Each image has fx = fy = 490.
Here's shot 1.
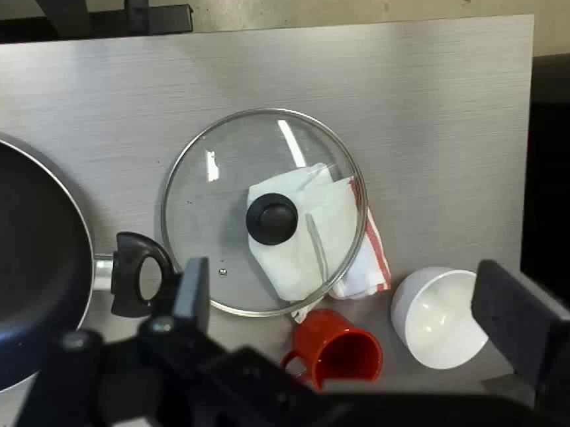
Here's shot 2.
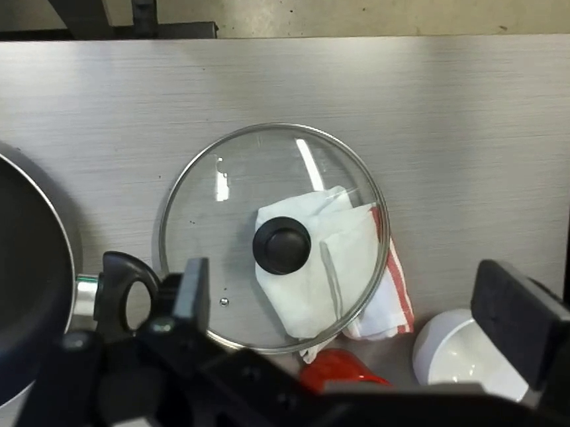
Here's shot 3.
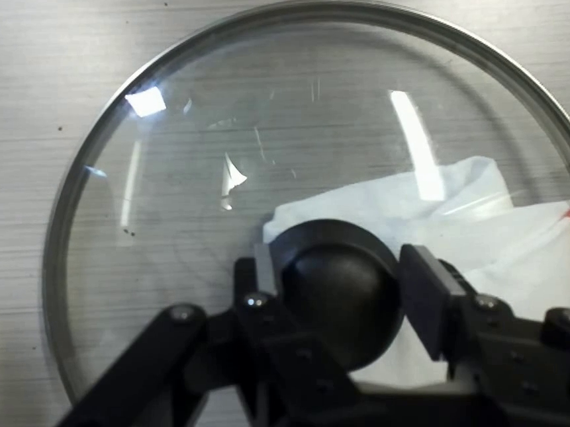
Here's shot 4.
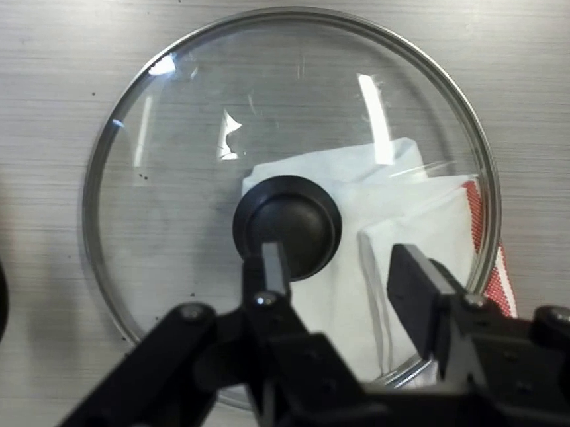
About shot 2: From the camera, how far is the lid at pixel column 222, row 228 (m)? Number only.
0.514
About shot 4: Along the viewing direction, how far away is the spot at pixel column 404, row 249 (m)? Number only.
0.162
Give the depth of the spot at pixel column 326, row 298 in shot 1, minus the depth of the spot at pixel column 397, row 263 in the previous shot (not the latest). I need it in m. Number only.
0.456
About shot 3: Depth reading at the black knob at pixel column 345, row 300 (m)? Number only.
0.172
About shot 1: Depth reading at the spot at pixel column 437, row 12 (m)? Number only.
1.537
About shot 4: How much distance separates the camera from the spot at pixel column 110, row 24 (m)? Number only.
0.286
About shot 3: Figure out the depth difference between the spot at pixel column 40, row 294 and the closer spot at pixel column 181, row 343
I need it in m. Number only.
0.118
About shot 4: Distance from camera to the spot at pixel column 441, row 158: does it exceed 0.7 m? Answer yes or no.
no
